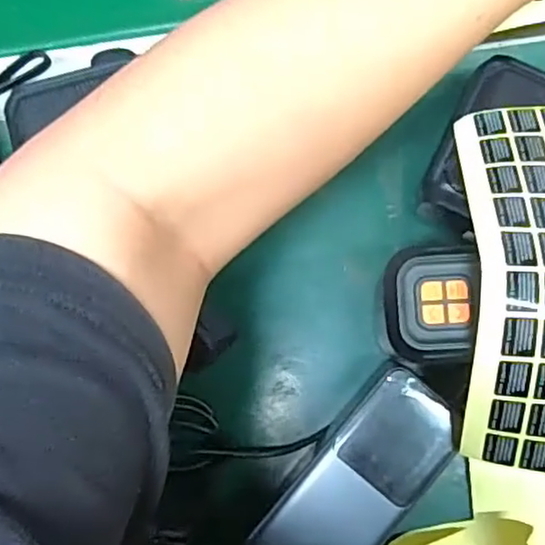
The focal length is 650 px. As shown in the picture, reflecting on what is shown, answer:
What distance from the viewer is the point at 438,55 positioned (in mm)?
258

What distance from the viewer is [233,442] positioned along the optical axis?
37.0 centimetres

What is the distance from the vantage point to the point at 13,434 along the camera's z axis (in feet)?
0.546

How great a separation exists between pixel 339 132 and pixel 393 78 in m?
0.031

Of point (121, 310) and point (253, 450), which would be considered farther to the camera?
point (253, 450)

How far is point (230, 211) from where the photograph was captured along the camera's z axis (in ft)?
0.783

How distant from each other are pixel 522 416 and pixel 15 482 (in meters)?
0.214

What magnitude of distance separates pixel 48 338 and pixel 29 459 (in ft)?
0.106

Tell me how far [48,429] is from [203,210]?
0.092 meters

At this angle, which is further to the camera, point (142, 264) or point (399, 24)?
point (399, 24)

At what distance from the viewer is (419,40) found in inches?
9.74

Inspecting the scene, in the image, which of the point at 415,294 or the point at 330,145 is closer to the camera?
the point at 330,145

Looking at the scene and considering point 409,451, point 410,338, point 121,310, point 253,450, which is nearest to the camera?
point 121,310

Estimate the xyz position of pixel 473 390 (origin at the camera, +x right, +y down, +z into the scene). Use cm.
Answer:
(9.1, 5.4, 28.5)

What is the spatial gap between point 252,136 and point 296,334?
184mm

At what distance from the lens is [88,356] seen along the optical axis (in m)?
0.184

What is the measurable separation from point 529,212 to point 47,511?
0.229 meters

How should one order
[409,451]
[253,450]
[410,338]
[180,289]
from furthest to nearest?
[253,450] > [409,451] > [410,338] > [180,289]

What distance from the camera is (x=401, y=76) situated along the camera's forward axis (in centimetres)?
25.1

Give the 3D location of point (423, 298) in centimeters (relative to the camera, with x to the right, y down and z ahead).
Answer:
(6.9, 1.2, 28.8)

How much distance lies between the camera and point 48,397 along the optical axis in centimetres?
17.4

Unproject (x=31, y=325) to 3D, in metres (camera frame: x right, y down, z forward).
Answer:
(-0.064, 0.014, 0.182)

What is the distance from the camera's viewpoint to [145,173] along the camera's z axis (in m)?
0.212
